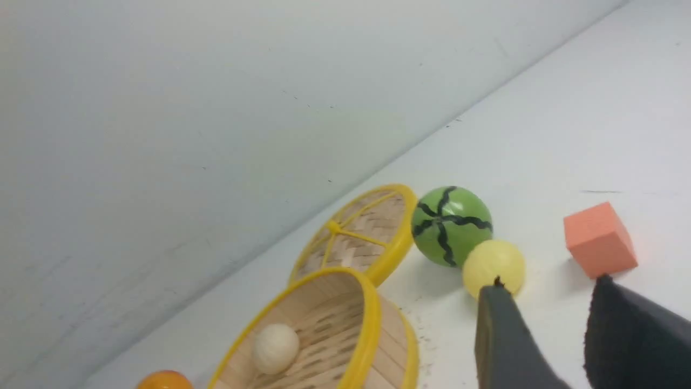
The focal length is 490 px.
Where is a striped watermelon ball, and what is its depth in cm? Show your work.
Pixel: (452, 218)
Edges: (421, 250), (478, 198)
Size in the image = √((478 - 421)² + (250 - 198)²) = 77 px
Real size ≈ 6.9 cm
Distance = focal length · real size / size in the image = 490 · 6.9 / 77 = 43.9 cm
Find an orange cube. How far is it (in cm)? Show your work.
Pixel: (598, 239)
Edges: (570, 251), (627, 232)
Size in the image = √((627 - 570)² + (251 - 232)²) = 60 px
Real size ≈ 4.1 cm
Distance = focal length · real size / size in the image = 490 · 4.1 / 60 = 33.5 cm
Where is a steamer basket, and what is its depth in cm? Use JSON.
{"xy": [378, 343], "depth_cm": 38.7}
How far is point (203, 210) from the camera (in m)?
0.859
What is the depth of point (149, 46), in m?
0.724
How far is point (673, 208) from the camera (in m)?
0.351
